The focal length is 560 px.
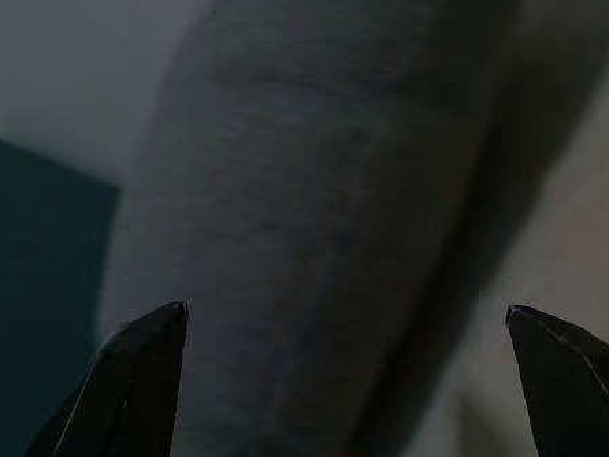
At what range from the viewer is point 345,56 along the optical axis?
13.5 cm

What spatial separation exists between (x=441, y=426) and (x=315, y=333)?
0.190 feet

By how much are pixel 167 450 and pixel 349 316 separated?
0.055 m

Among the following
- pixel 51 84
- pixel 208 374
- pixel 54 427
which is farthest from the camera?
pixel 51 84

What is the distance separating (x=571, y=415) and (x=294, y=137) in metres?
0.084

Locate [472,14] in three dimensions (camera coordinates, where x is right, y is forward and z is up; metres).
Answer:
(0.042, 0.140, 0.053)

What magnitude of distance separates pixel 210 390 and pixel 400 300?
53mm

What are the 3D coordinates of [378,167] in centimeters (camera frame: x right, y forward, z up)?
(1.8, 13.3, 1.4)

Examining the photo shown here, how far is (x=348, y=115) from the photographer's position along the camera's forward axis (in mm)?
133

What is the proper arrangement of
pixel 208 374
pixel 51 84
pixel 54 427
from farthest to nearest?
pixel 51 84 > pixel 208 374 > pixel 54 427

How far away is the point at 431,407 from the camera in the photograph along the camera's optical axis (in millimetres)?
168

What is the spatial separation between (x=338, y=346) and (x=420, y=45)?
75 mm

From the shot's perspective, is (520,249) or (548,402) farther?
(520,249)

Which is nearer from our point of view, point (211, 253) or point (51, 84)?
point (211, 253)

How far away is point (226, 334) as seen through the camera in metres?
0.132

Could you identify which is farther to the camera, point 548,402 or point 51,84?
point 51,84

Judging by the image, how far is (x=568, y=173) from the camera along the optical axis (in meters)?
0.162

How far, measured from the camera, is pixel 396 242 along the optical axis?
0.451 ft

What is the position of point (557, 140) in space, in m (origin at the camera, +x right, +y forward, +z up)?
(0.079, 0.174, 0.028)

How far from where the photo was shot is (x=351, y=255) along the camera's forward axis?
0.435 ft

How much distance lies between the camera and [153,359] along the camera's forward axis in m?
0.093

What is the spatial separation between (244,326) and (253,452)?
0.030 meters

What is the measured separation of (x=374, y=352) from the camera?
5.64 inches
